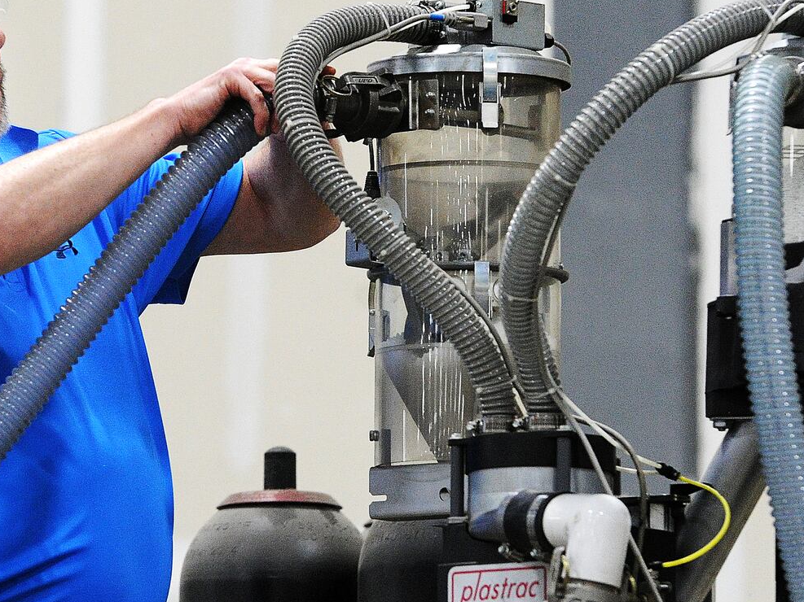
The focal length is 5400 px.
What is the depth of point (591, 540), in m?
4.714
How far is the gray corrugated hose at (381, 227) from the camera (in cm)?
489.8
